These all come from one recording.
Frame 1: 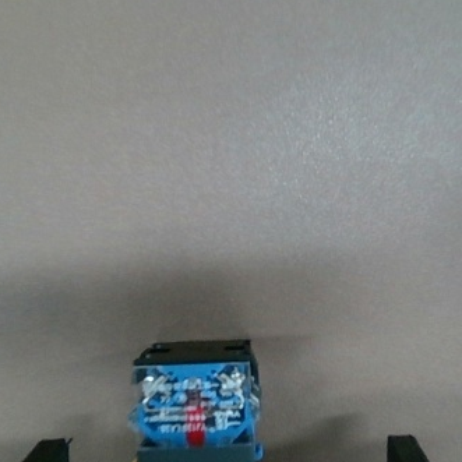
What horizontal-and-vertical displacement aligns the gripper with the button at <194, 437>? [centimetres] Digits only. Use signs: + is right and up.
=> [-0.8, +1.3]
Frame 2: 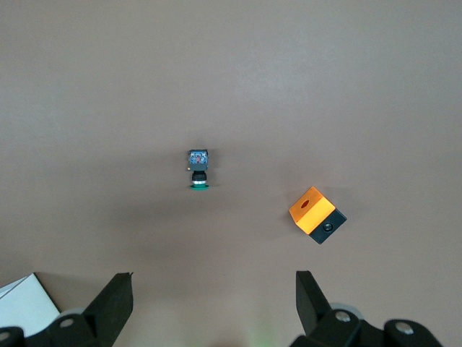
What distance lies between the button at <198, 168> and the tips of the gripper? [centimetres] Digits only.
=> 38.9
